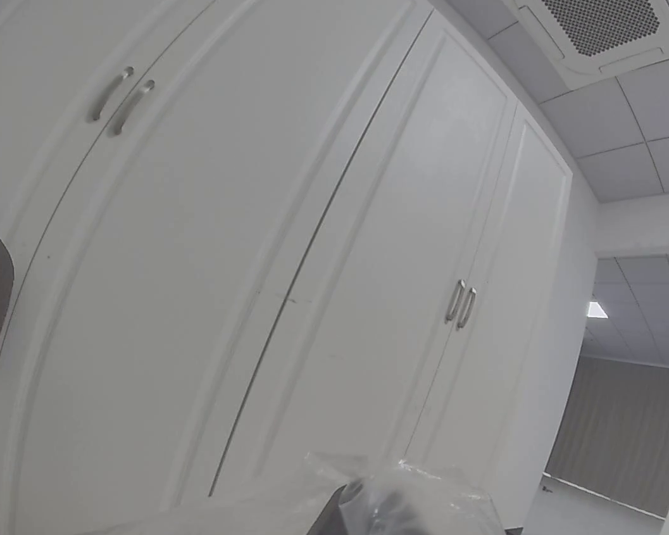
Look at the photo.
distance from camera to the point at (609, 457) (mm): 3904
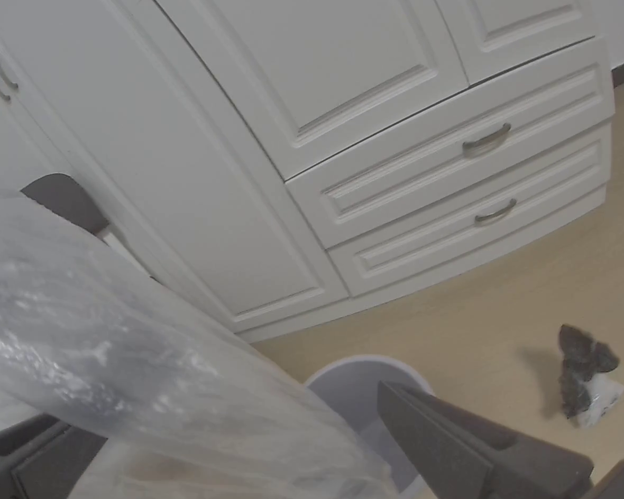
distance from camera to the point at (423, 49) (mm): 408
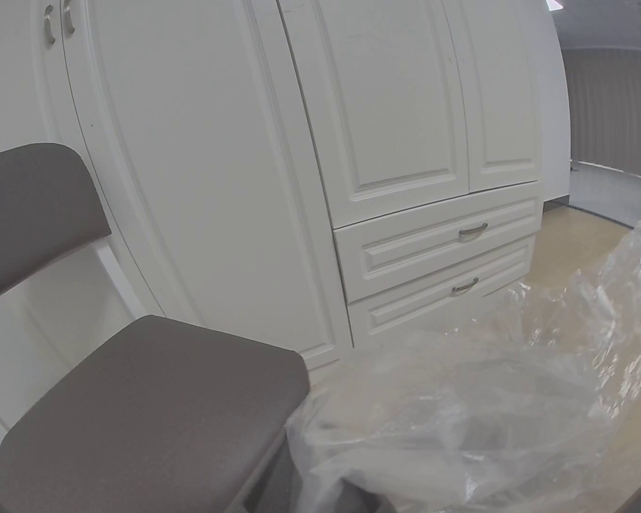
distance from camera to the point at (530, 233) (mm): 738
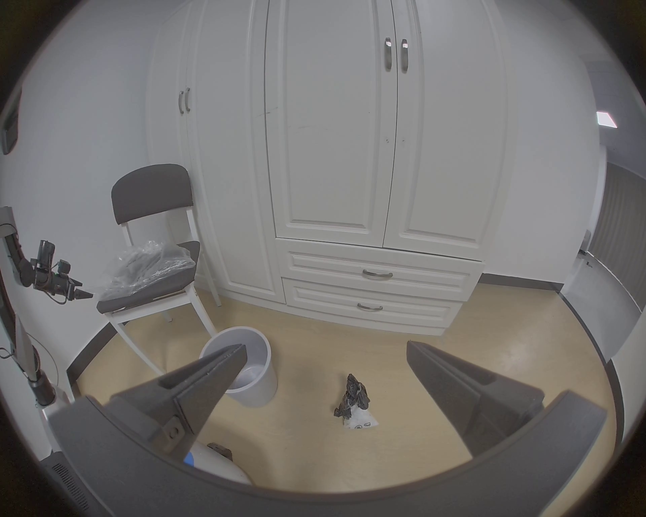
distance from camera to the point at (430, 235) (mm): 519
